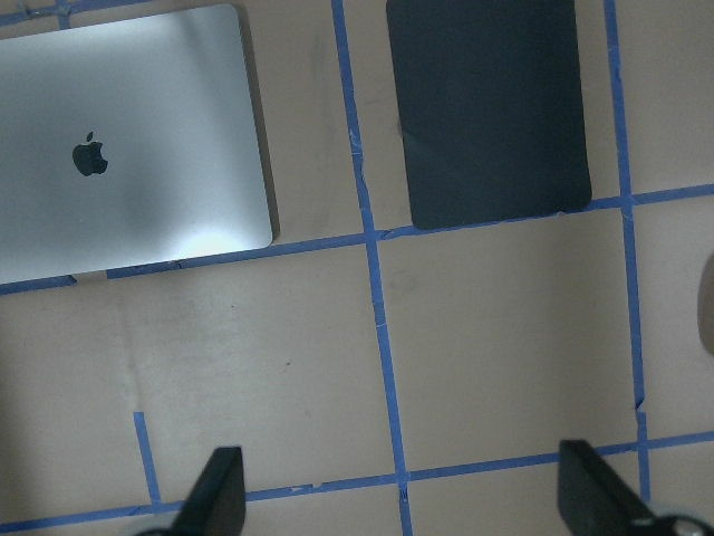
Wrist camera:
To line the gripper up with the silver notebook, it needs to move 8.5 inches to the left.
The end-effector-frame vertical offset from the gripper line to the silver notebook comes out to 5.5 inches up.
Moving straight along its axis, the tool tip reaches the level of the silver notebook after 12.5 inches.
